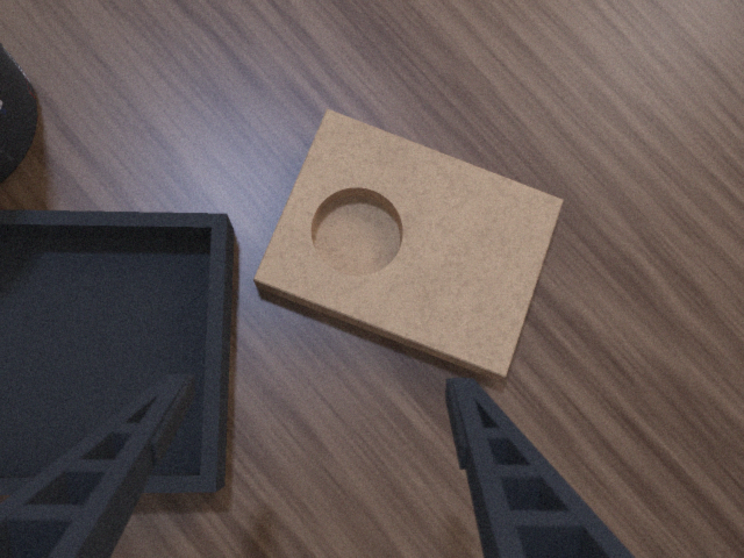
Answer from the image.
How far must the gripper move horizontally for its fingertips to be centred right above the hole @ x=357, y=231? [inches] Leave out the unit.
2.4
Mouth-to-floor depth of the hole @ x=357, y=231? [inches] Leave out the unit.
0.4
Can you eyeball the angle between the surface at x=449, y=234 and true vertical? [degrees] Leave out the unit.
90
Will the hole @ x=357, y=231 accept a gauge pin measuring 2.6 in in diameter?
no
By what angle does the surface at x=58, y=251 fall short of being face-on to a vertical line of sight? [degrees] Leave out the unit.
0
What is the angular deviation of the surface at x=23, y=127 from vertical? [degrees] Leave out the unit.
0
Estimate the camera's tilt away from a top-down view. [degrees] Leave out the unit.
13
